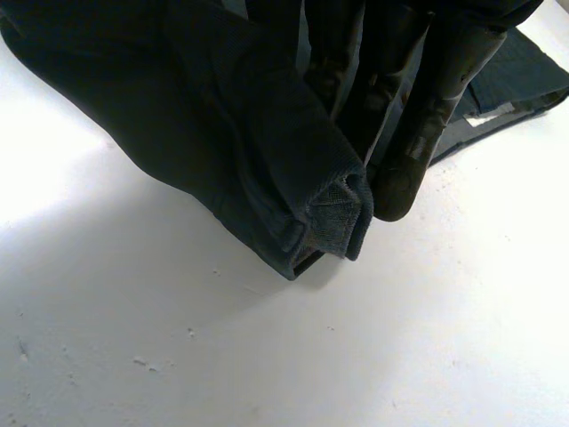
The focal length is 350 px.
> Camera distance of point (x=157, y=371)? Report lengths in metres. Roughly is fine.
0.11 meters
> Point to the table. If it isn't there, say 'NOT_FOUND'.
(x=178, y=337)
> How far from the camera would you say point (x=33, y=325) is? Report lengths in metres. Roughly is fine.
0.10 meters
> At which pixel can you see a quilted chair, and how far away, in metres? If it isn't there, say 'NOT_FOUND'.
NOT_FOUND
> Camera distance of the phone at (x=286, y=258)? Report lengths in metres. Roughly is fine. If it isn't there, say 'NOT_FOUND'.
NOT_FOUND
